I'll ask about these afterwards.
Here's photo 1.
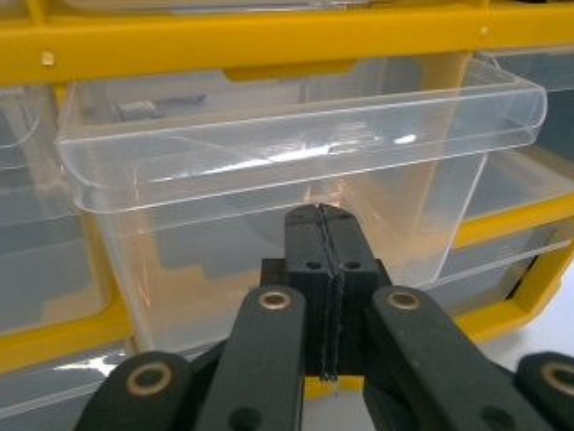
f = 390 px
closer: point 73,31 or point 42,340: point 73,31
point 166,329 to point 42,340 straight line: 1.6 inches
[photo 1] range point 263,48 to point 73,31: 1.7 inches
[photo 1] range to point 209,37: 3.7 inches
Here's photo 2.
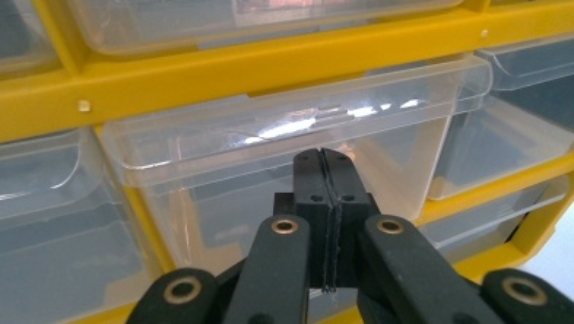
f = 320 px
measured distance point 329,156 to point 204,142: 1.6 inches
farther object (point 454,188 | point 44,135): point 454,188
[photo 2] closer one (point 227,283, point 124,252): point 227,283
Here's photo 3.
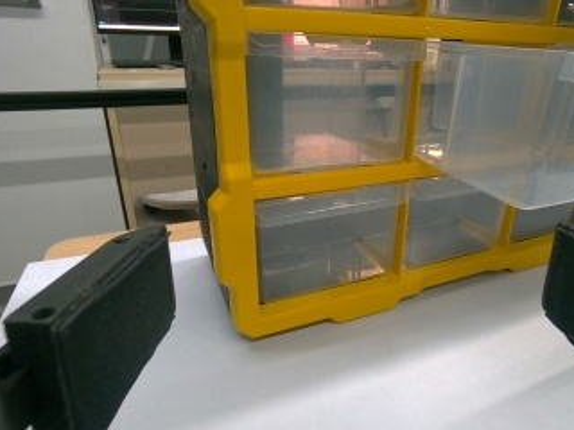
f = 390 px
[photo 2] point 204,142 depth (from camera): 3.6 inches
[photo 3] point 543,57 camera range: 6.9 inches
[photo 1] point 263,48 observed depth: 3.9 inches
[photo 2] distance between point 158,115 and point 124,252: 2.3 inches
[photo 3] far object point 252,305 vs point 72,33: point 72,33
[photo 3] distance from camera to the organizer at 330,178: 10.0 inches
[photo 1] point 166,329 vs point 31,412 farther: point 31,412
